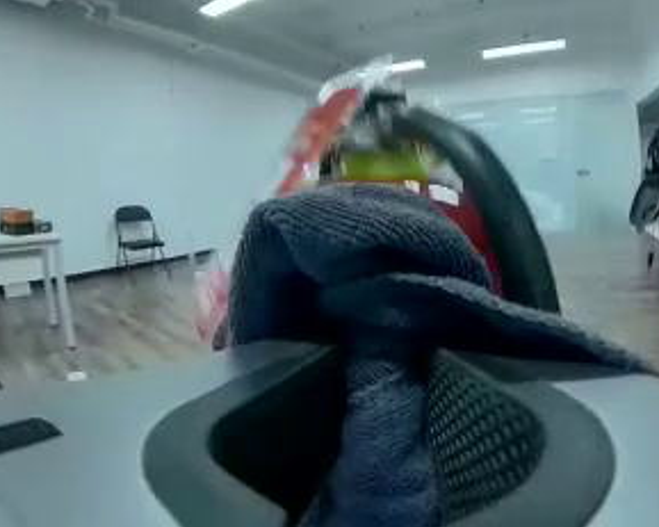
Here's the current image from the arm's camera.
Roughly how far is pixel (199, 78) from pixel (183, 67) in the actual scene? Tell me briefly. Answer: 29 cm
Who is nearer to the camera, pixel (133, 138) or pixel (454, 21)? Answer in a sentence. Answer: That would be pixel (133, 138).
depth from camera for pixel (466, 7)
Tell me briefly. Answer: 395 cm.
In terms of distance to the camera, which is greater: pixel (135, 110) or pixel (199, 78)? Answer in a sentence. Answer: The farther one is pixel (199, 78).
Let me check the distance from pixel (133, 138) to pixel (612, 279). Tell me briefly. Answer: Around 550 cm, point to point.
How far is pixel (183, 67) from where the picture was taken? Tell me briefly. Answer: Estimated at 407 cm.
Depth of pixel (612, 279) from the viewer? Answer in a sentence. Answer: I'd say 280 cm.
